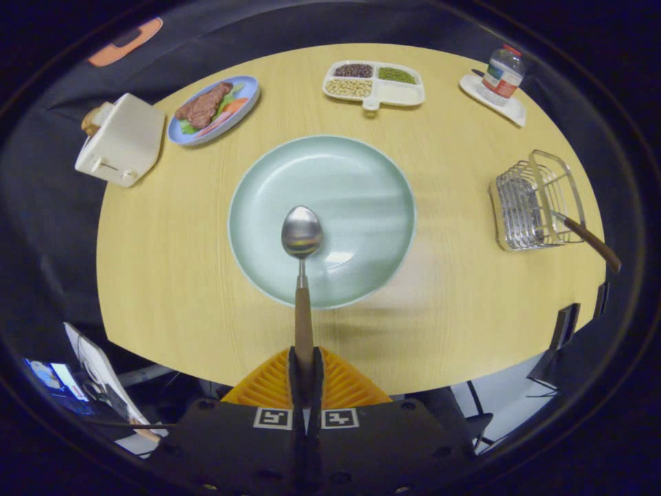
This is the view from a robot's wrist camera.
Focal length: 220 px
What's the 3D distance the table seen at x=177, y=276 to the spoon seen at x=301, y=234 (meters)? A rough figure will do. Approx. 0.21 m
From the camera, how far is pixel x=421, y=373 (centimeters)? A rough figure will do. Approx. 21 cm
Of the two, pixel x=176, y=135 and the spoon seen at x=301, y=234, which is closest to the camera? The spoon seen at x=301, y=234
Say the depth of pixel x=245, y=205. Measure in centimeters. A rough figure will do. Approx. 24 cm
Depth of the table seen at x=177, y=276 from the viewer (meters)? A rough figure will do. Approx. 0.27 m
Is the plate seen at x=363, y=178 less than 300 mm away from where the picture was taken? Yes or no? Yes
